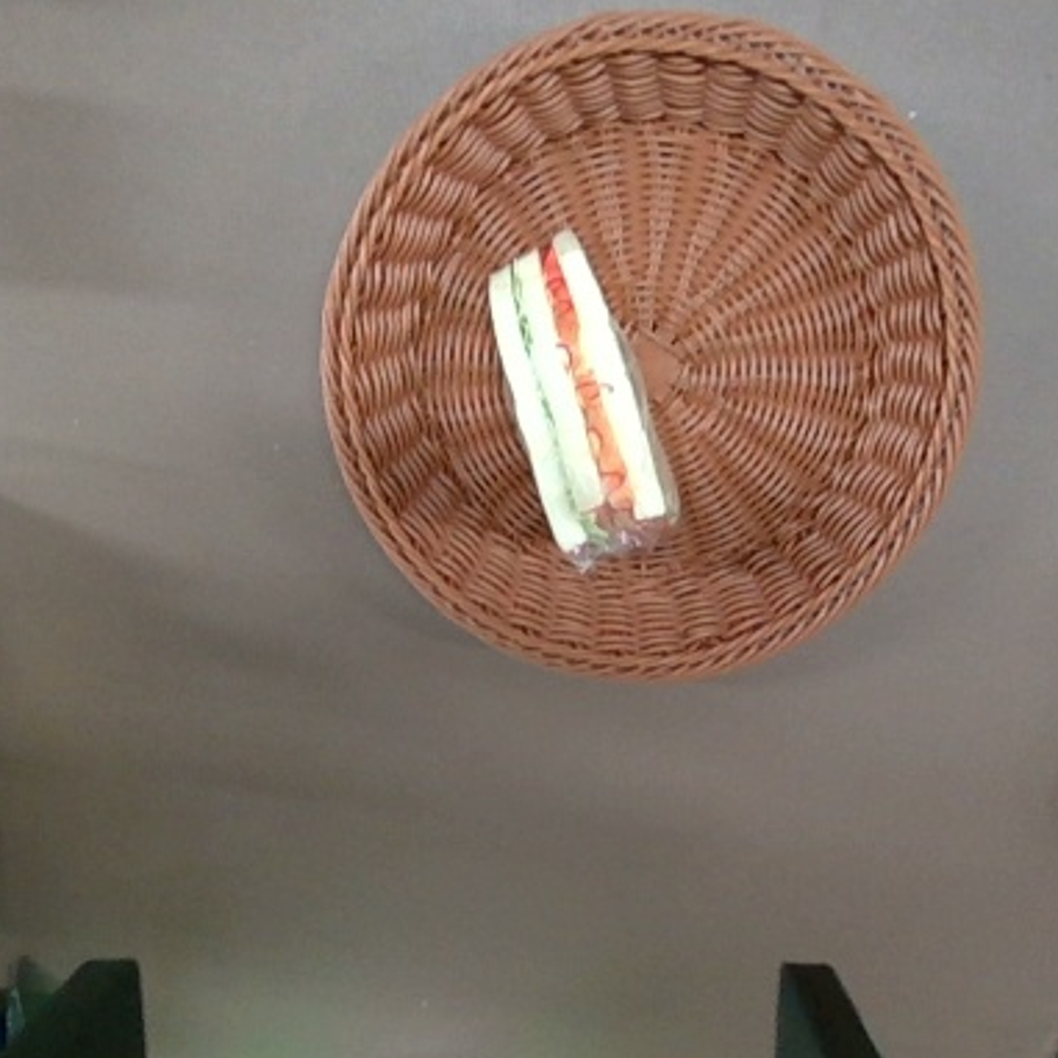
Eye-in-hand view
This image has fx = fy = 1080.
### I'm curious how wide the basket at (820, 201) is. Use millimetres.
Around 288 mm, I'd say.

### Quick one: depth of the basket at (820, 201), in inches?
Maybe 19.3 in.

